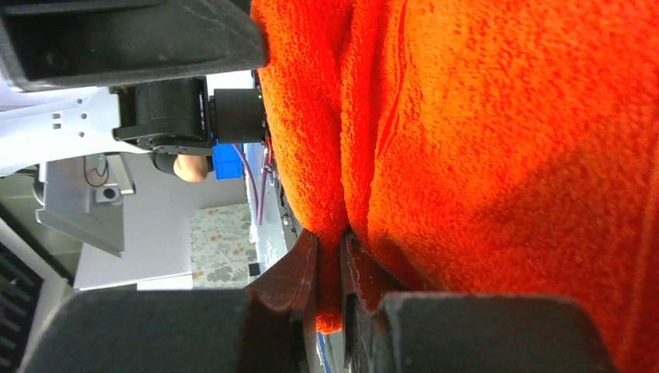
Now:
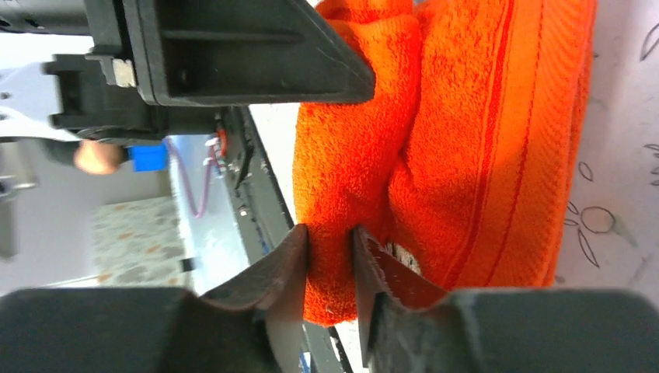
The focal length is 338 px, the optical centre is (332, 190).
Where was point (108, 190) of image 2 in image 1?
[203, 196]
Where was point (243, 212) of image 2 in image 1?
[286, 221]
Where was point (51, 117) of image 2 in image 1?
[113, 131]
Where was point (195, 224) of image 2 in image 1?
[260, 231]
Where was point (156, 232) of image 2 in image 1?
[241, 236]
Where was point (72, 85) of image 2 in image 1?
[130, 101]
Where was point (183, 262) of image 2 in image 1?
[251, 266]
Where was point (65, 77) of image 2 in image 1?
[125, 95]
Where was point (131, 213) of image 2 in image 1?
[221, 217]
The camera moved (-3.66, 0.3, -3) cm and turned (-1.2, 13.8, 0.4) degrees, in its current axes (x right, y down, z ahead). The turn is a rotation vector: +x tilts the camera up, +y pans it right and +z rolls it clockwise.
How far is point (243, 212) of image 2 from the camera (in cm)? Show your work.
In image 1: (286, 221)
Lens distortion: small
With the camera's turn undone = (286, 221) rotated by (1.2, -13.8, -0.4) degrees = (199, 216)
Parallax in x = 199 - 243 = -44 px
Pixels from centre = 199 - 332 = -133 px
Depth = (focal length × move right - pixels from centre × move ahead) / parallax = (338 × (-3.66) - (-133) × (-3)) / (-44) = (-1237.08 - 399) / (-44) = -1636.08 / (-44) = 37.2 cm
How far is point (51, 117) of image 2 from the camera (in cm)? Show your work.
In image 1: (113, 131)
Lens distortion: small
With the camera's turn undone = (113, 131) rotated by (1.2, -13.8, -0.4) degrees = (-29, 112)
Parallax in x = -29 - 51 = -80 px
Pixels from centre = -29 - 332 = -361 px
Depth = (focal length × move right - pixels from centre × move ahead) / parallax = (338 × (-3.66) - (-361) × (-3)) / (-80) = (-1237.08 - 1083) / (-80) = -2320.08 / (-80) = 29.0 cm
